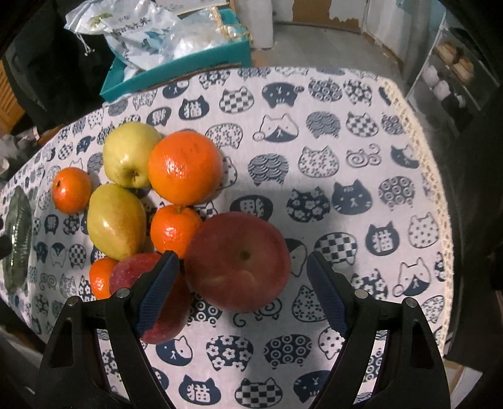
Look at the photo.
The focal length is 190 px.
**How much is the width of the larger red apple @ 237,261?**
6.8 cm

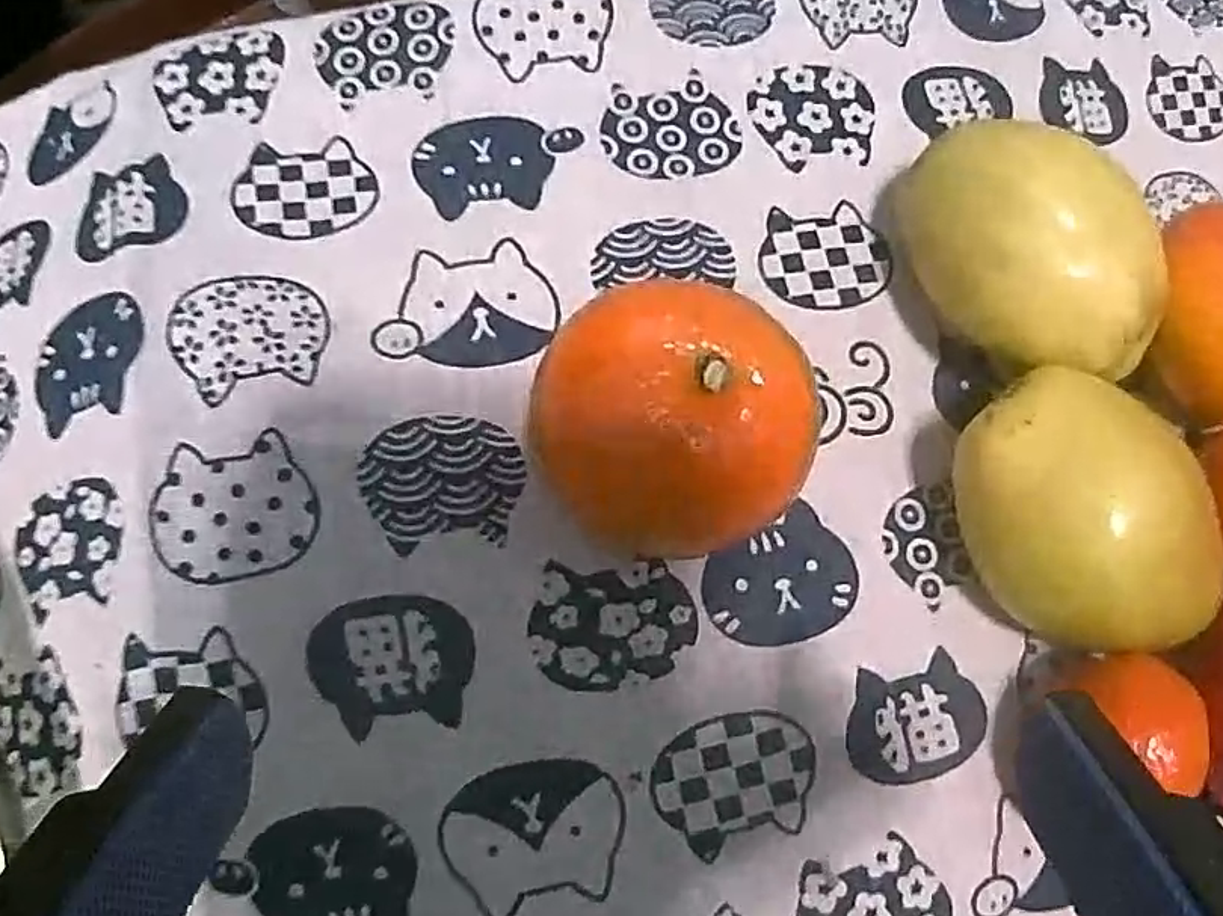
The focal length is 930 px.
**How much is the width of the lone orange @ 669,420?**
6.3 cm

